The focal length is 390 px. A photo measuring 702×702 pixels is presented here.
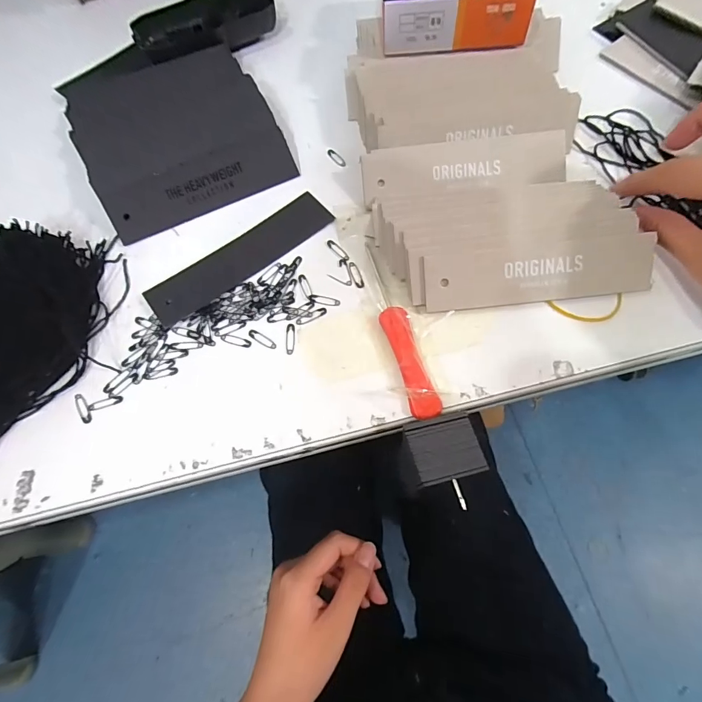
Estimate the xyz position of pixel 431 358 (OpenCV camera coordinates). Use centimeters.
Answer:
(4.4, 0.4, 21.7)

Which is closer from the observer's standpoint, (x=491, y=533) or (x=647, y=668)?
(x=491, y=533)

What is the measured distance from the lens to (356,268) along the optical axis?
243 millimetres

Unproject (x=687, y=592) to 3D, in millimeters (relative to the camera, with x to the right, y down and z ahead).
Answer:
(668, 478, 783)

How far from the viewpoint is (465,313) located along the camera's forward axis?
0.229 metres

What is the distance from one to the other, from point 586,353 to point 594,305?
0.033 metres

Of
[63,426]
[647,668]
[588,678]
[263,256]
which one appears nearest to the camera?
[63,426]

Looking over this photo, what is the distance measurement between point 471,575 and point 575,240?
15.31 inches

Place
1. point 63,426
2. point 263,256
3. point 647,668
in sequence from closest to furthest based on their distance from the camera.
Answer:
point 63,426 < point 263,256 < point 647,668

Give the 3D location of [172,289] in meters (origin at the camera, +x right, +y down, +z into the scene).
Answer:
(-0.109, -0.037, 0.241)

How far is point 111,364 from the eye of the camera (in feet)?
0.733

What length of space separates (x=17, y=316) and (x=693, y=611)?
1145 millimetres

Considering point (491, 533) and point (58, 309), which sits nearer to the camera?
point (58, 309)

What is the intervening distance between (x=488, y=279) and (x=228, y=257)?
0.160 m

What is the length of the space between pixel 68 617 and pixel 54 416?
893 millimetres

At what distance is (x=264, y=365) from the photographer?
221 millimetres

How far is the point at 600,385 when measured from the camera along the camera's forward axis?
0.963m

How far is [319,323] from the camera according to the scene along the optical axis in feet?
0.757

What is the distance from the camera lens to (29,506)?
19.6 centimetres

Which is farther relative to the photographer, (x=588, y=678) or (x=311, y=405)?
(x=588, y=678)

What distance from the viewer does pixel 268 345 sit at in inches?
8.89

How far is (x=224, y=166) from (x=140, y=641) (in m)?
1.007

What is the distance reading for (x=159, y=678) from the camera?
81.3cm
